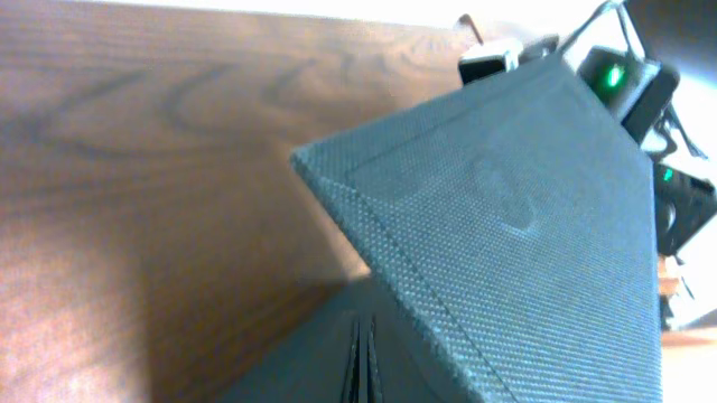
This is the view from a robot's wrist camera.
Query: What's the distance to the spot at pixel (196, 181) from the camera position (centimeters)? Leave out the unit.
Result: 29.4
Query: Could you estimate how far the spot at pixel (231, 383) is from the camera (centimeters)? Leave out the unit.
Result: 26.3
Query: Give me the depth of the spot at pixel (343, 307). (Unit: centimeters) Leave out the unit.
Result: 33.9
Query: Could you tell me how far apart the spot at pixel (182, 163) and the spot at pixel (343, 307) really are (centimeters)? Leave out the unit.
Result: 18.7
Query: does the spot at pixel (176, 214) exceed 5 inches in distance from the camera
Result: yes
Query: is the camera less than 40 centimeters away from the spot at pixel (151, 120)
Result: yes
